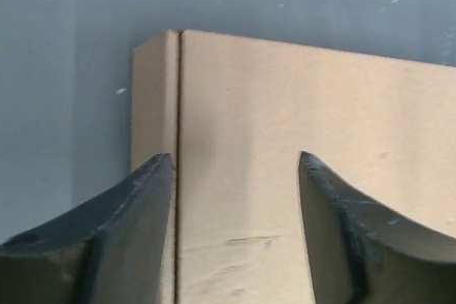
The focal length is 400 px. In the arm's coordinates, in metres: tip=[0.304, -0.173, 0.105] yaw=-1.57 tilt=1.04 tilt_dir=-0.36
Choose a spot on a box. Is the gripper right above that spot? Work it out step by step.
Box: at (413, 132)
Going straight down, the gripper lands at: (201, 161)
Offset right in the picture ~ 0.138 m
Offset up in the picture ~ 0.013 m
Picture right, in the arm's axes = (cos(yaw), sin(yaw)) = (cos(-1.57), sin(-1.57)) = (0.001, -1.000)
Picture up, in the arm's axes = (-sin(yaw), cos(yaw)) = (1.000, 0.001)
Move = offset right * picture right + offset up * picture up = 0.138 * (0.001, -1.000) + 0.013 * (1.000, 0.001) = (0.013, -0.138) m
Target = tip + move = (0.304, -0.173) + (0.013, -0.138) = (0.317, -0.311) m
Distance to move = sqrt(0.013**2 + (-0.138)**2) = 0.139 m
Lined up (within 0.02 m)? 0.139 >= 0.02, so no
